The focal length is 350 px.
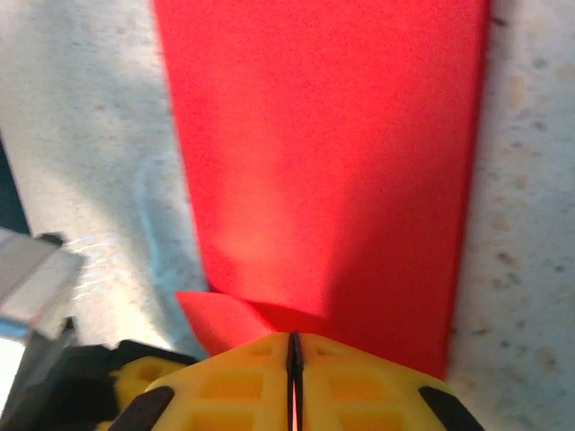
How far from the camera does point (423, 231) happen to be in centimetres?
7.2

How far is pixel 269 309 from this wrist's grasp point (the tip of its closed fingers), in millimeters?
28

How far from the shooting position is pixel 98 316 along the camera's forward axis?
0.352 meters

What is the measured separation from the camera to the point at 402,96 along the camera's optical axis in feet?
0.220

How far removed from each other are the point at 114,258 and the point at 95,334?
200 mm

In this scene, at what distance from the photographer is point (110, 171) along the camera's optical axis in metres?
0.205

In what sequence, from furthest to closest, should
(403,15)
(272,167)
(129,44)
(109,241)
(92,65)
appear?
(109,241), (92,65), (129,44), (272,167), (403,15)

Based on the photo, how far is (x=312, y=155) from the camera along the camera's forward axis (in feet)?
0.288

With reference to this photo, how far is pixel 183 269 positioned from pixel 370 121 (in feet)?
0.404

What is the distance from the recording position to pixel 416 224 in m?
0.073

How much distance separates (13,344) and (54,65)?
0.204 meters

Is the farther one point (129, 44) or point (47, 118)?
point (47, 118)

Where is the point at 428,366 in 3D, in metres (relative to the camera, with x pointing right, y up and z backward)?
(0.032, -0.034, -0.080)

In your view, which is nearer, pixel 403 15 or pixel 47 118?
pixel 403 15

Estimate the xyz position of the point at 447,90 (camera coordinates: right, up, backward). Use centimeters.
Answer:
(2.8, 2.3, -6.1)

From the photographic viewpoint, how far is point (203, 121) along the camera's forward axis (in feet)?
0.383

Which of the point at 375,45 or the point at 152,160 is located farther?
the point at 152,160

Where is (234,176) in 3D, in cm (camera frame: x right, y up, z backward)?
(-1.7, 1.4, -11.3)

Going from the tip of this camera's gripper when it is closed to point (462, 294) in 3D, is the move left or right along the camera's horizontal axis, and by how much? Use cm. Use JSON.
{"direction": "right", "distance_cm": 3.4}

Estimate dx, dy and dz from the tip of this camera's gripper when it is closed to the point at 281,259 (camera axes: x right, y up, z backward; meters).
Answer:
(-0.004, 0.022, -0.015)

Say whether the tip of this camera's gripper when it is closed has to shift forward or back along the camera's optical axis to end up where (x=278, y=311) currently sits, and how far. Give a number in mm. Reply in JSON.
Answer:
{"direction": "forward", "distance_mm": 23}

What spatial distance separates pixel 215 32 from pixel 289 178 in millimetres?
48

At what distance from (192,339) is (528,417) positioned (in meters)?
0.153

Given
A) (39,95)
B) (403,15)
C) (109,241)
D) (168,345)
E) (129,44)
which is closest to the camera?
(403,15)

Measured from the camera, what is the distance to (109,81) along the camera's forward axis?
0.171 m

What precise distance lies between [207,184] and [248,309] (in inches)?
1.87

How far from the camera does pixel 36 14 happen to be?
0.226 m
